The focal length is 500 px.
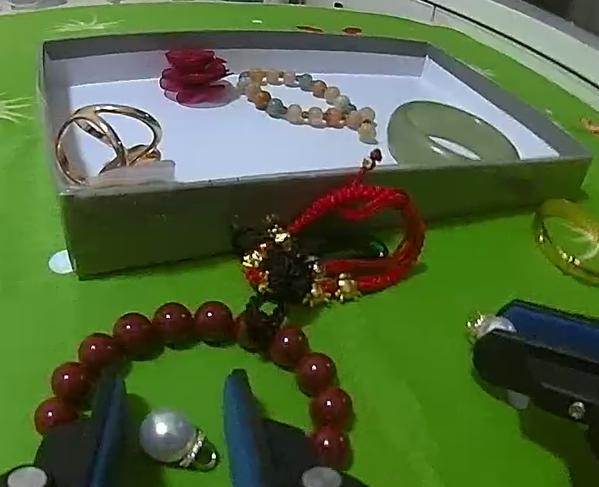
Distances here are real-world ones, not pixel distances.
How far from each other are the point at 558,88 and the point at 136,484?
1.979 ft

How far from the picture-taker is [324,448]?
11.9 cm

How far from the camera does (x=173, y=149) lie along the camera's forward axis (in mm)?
224

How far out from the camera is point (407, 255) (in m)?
0.184

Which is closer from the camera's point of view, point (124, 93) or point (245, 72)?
point (124, 93)

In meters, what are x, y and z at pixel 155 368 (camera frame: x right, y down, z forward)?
(-0.040, 0.035, 0.133)

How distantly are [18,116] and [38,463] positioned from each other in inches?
8.49

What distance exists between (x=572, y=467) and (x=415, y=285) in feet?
0.294

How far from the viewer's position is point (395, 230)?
21.0 cm

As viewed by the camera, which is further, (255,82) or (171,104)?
(255,82)

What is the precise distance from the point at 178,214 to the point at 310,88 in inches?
7.15

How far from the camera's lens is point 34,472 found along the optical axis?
0.071m

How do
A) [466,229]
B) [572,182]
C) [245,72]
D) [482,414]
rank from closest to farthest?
[482,414]
[466,229]
[572,182]
[245,72]

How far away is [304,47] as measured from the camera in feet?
1.072

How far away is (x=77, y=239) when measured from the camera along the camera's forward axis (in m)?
0.142

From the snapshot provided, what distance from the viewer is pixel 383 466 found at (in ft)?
0.408

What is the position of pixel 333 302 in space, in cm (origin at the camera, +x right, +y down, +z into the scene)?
(1.2, 2.0, 16.9)

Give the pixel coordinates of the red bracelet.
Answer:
[178,318]
